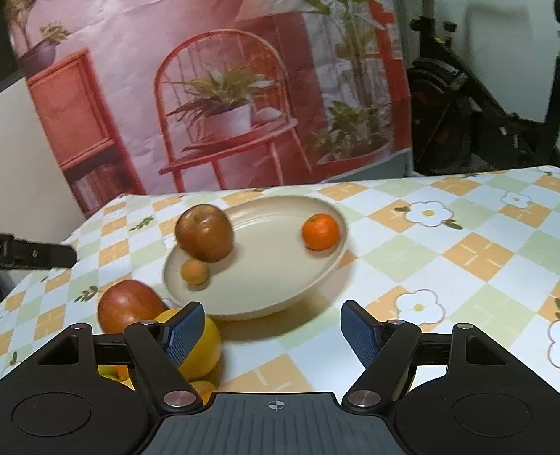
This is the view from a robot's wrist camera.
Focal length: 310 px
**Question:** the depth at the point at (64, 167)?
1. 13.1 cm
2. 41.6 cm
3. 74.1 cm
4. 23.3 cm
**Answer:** 3. 74.1 cm

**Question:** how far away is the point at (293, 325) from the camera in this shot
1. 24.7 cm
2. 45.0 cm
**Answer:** 1. 24.7 cm

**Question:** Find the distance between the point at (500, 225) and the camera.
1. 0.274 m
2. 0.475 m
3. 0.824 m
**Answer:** 1. 0.274 m

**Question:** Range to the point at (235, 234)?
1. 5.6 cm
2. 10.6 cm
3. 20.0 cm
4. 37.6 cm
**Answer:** 4. 37.6 cm

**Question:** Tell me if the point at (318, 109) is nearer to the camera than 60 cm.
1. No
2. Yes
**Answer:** 1. No

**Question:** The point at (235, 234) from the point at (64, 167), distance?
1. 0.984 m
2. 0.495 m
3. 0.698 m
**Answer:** 3. 0.698 m

